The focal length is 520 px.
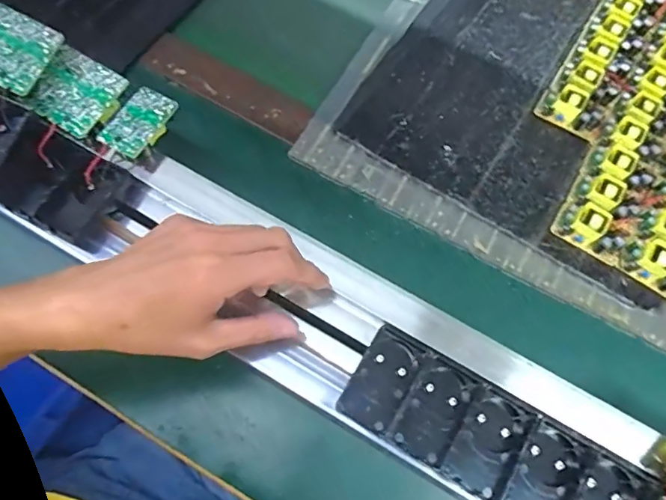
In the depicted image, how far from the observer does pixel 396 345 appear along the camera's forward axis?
0.391 meters

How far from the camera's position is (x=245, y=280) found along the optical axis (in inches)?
12.71

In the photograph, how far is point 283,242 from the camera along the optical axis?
343mm

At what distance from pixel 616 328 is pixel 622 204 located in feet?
0.369

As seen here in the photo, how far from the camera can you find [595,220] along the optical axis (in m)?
0.465

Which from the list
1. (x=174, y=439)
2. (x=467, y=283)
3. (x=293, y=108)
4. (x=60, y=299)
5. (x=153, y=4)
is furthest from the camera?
(x=153, y=4)

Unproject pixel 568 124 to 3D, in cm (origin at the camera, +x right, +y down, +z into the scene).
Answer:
(23.7, -12.6, 52.0)

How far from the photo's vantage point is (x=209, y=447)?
42.3cm

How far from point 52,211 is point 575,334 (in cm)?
46.0

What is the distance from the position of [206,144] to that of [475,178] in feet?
0.880

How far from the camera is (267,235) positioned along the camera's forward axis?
1.119 ft

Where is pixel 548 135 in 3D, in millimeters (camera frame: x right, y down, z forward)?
(218, -116, 523)

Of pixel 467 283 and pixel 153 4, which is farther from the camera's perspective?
pixel 153 4

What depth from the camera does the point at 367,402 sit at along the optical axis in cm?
37.3

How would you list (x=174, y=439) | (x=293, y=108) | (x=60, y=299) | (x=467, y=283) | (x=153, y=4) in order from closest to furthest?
(x=60, y=299), (x=174, y=439), (x=467, y=283), (x=293, y=108), (x=153, y=4)

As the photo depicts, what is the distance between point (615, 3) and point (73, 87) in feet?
1.812

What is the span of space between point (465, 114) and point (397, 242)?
155 mm

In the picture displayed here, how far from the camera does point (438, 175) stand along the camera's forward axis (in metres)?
0.500

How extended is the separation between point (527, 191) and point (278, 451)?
0.330m

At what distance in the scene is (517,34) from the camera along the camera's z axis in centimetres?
56.3

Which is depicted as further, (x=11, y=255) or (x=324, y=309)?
(x=11, y=255)

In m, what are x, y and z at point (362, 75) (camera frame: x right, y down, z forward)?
(0.031, -0.182, 0.540)

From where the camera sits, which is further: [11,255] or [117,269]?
[11,255]
